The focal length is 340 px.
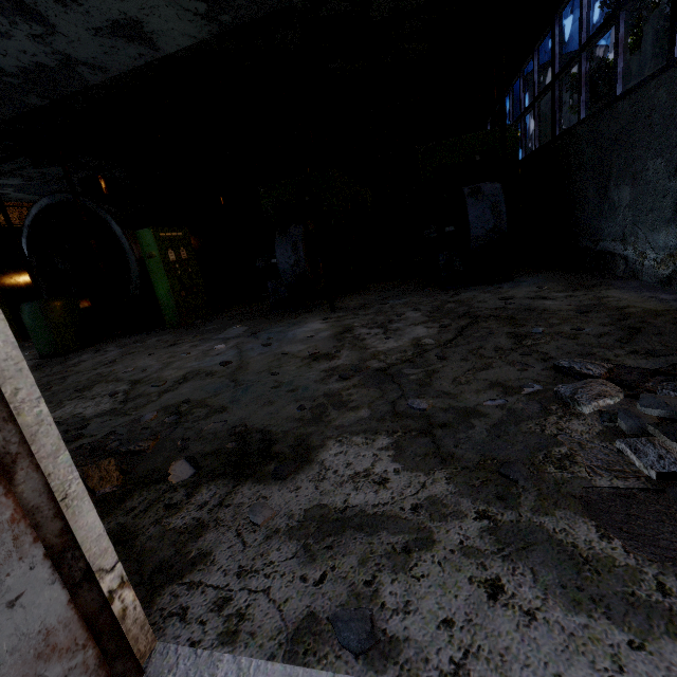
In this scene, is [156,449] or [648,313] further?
[648,313]

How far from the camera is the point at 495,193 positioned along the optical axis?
20.7ft

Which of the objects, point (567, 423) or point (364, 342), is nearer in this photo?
point (567, 423)

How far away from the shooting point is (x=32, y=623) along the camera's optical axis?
908mm

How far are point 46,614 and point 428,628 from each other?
122 cm

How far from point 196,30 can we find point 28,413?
1106 centimetres

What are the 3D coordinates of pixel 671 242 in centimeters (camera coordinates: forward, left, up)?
(433, -425, 122)

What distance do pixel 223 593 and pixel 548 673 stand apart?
4.13 ft

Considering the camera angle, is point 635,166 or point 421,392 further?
point 635,166

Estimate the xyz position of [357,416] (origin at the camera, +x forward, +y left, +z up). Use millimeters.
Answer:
(2789, -153, -641)

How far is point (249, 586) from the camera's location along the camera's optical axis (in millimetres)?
1526

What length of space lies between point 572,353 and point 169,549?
3.51m

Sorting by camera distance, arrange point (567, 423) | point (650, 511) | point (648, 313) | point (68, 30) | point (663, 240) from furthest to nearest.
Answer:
point (68, 30), point (663, 240), point (648, 313), point (567, 423), point (650, 511)

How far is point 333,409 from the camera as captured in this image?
2.96 metres

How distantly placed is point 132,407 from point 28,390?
128 inches

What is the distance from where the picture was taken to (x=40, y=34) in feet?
24.8

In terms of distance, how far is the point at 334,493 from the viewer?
6.52ft

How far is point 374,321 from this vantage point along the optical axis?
5.66m

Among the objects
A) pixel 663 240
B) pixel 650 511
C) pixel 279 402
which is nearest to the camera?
pixel 650 511

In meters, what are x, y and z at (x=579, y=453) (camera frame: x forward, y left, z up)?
(1.92, -1.37, -0.65)

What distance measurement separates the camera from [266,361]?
4.64 metres

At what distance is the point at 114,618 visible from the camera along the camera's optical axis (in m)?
1.18

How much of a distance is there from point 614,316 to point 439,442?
3.09 metres
